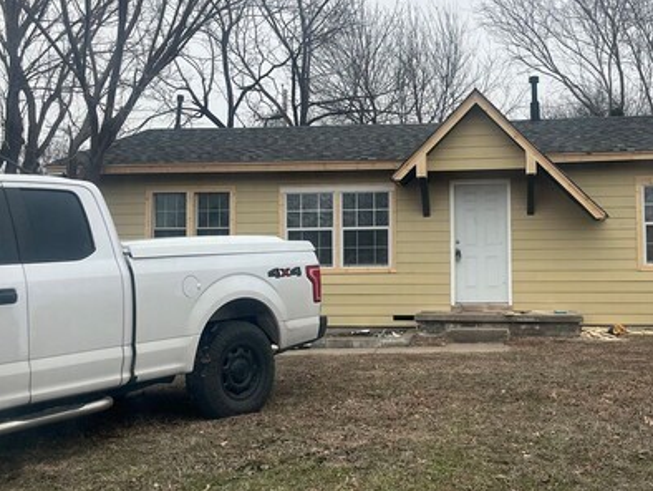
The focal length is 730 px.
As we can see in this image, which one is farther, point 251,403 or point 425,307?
point 425,307

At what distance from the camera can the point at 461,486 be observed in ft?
13.4

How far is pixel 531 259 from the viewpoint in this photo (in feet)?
41.1

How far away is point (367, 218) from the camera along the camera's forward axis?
1326 centimetres

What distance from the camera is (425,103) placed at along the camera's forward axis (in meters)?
29.5

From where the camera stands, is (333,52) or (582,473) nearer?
(582,473)

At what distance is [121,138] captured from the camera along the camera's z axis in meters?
15.4

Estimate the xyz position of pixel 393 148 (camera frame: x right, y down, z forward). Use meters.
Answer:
(1.26, -1.81, 13.49)

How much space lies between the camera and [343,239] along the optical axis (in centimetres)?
1334

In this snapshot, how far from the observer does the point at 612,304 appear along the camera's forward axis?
12.3 m

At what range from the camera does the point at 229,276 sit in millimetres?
5940

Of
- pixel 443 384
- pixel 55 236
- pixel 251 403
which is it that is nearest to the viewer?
pixel 55 236

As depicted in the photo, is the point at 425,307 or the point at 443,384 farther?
the point at 425,307

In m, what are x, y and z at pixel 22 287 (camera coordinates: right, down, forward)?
(-1.84, 0.26, 4.67)

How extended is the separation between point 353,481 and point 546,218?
921 centimetres

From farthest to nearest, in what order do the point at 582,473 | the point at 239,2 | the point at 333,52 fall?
the point at 333,52, the point at 239,2, the point at 582,473

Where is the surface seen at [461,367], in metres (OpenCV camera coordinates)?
(1.56, 1.40, 8.28)

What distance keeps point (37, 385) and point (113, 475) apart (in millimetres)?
725

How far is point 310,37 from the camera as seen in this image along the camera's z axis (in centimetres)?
2525

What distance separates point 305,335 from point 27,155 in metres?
7.72

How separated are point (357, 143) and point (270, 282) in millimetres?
8230

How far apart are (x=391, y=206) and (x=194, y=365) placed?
7812 millimetres

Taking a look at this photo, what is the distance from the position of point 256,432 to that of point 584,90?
75.4ft
